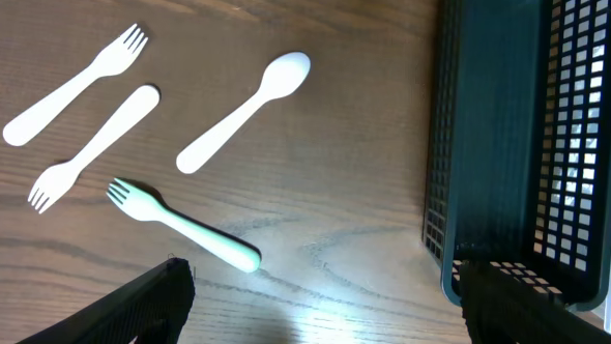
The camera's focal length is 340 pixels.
If this photo were turned upside down, which would then appear higher in it: the white spoon at <288, 69> or the mint green fork at <134, 200>?
Answer: the mint green fork
Seen from the camera, which direction should I sweep my arm to get from the white spoon at <288, 69> over to the mint green fork at <134, 200>: left or right?
Answer: left
After releasing the white spoon at <288, 69>, which way in the camera image should the wrist move to get to the mint green fork at <134, 200>, left or right?
Answer: left
